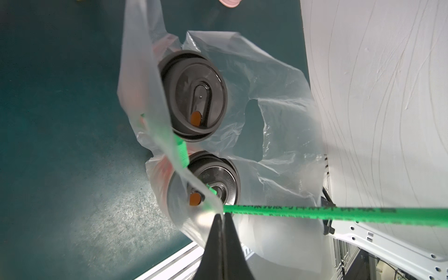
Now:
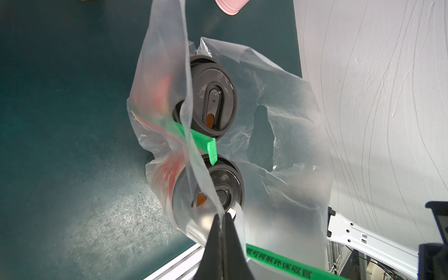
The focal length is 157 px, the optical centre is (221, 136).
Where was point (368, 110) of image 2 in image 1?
[379, 102]
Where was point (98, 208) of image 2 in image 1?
[101, 204]
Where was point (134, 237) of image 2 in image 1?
[136, 232]
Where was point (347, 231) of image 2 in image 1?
[352, 228]
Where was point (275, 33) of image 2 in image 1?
[278, 24]
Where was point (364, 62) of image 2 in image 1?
[375, 51]
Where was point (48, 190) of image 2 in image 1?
[52, 187]
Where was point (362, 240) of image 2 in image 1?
[368, 238]
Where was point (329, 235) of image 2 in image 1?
[332, 232]
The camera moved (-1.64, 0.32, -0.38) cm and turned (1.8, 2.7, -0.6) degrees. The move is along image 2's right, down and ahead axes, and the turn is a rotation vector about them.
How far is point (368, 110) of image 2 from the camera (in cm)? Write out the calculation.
Match in image 1: (379, 102)
Lens distortion: small
Without the rotation = (379, 102) rotated by (-1.8, -2.7, 0.6) degrees = (364, 110)
Parallax in x = 364 - 368 = -4 px, too small to triangulate
Depth by eye ≈ 50.5 cm
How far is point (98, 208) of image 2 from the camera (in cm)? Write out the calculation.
Match in image 1: (101, 204)
Lens distortion: small
Without the rotation = (101, 204) rotated by (-1.8, -2.7, 0.6) degrees = (86, 211)
Parallax in x = 86 - 98 = -12 px
Pixels from centre = 86 - 221 = -135 px
Depth = (focal length · move right - pixels from centre · move ahead) / parallax = (157 · (-1.64) - (-135) · (-0.38)) / (-12) = (-257.48 - 51.3) / (-12) = -308.78 / (-12) = 25.7 cm
